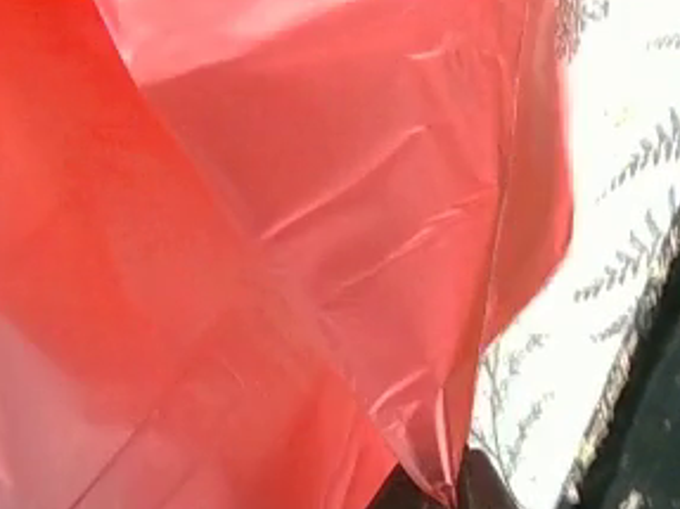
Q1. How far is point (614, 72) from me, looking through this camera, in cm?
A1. 23.7 centimetres

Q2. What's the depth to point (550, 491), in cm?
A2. 30.2 centimetres

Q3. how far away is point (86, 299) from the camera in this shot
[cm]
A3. 16.3 centimetres

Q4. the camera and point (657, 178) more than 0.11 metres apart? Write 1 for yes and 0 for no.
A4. 1

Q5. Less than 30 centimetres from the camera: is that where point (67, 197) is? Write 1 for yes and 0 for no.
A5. 1

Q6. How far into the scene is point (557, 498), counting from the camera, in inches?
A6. 12.1 inches

